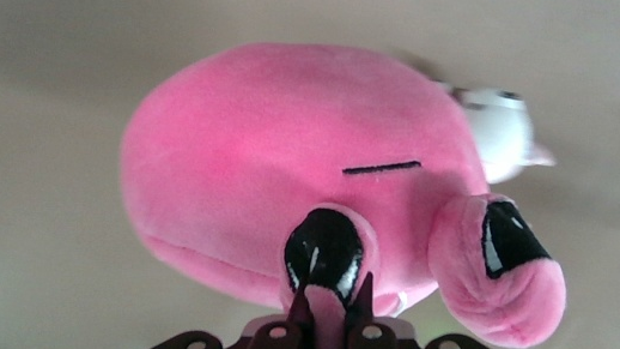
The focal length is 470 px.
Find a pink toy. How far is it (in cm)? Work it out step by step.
Position in the image: (285, 164)
Edges: (223, 292), (470, 137)
Size in the image = √((470 − 223)² + (292 − 137)²) = 292 px
True size ≈ 11.5 cm
Distance = focal length × true size / size in the image = 470 × 11.5 / 292 = 18.5 cm
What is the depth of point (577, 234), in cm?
87.0
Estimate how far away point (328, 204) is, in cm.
15.8
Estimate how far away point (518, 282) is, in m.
0.15
